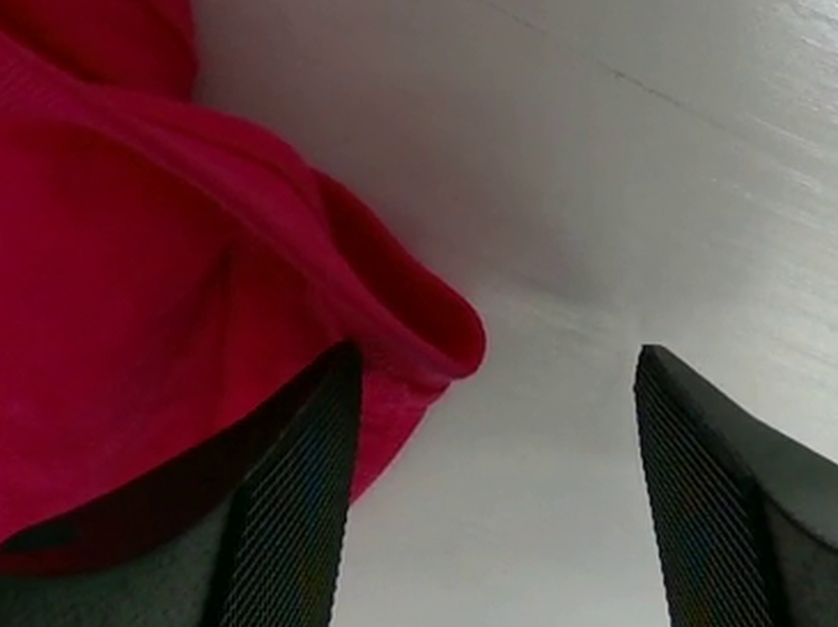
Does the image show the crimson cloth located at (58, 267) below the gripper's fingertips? No.
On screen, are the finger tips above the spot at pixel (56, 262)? No.
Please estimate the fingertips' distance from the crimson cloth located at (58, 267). Approximately 68 millimetres.
